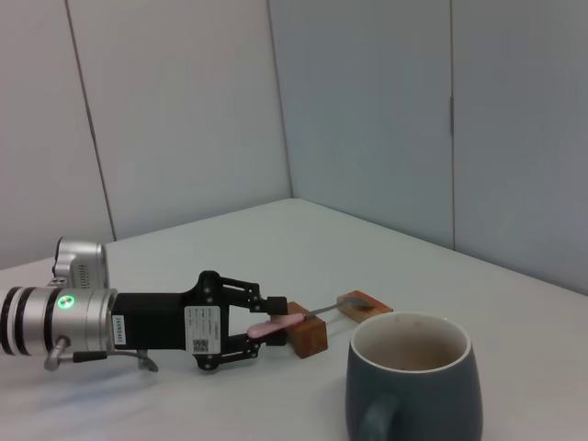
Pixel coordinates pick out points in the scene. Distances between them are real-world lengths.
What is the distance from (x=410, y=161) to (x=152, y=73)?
449 mm

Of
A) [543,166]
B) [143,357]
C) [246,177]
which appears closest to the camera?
[143,357]

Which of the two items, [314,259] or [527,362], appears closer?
[527,362]

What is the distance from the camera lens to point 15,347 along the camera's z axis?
447mm

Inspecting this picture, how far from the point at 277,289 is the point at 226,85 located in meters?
0.45

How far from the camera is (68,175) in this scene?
889mm

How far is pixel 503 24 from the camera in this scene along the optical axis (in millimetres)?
589

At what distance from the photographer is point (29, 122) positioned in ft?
2.78

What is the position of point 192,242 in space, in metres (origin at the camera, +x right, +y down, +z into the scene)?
(-0.169, 0.032, 0.870)

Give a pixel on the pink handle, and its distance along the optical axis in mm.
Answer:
[277,323], 519 mm

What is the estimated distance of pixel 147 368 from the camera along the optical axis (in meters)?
0.53

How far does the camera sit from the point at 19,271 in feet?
2.65

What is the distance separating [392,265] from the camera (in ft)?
2.34

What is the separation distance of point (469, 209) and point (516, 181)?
0.08 meters

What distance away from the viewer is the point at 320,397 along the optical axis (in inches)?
18.17

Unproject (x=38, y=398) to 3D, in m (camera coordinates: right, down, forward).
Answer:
(-0.231, 0.156, 0.496)

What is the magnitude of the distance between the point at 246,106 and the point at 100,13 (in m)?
0.28

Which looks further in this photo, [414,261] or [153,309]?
[414,261]
